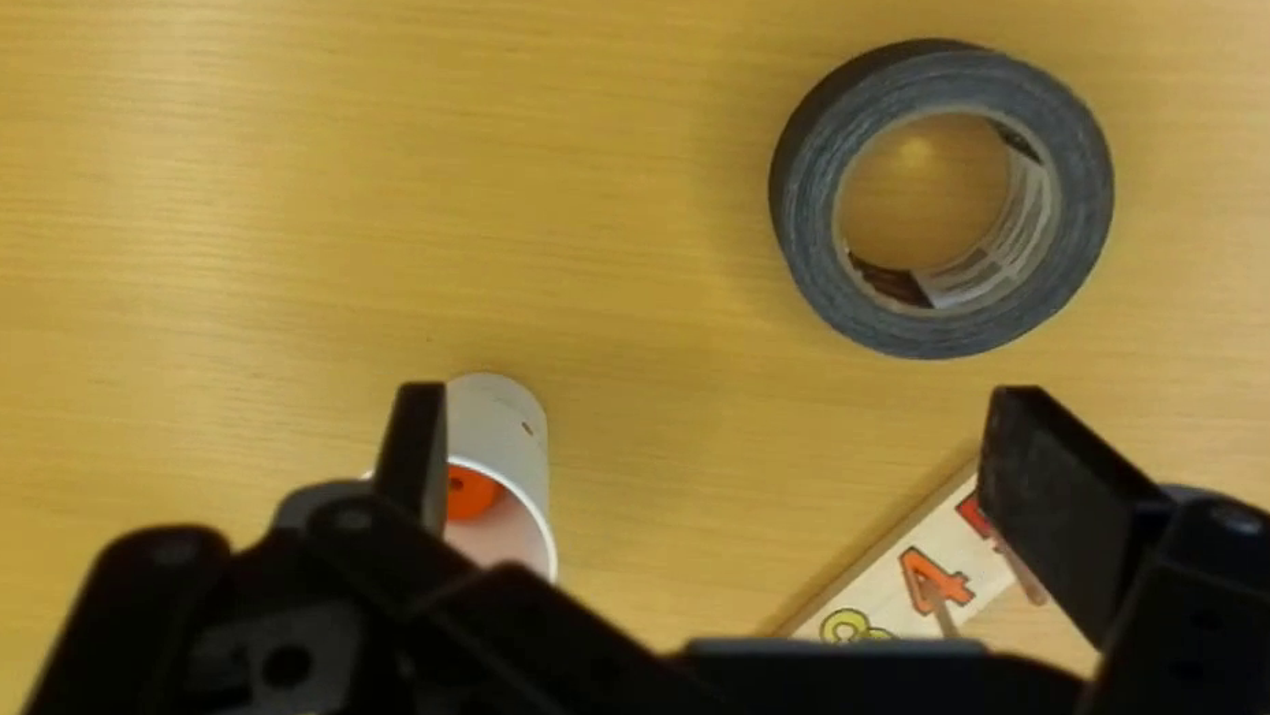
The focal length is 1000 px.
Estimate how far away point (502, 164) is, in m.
0.447
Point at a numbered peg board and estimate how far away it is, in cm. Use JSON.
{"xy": [935, 558], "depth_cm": 47.2}
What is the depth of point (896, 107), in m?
0.375
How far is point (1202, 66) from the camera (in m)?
0.399
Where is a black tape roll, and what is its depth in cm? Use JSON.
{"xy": [946, 312], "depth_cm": 39.6}
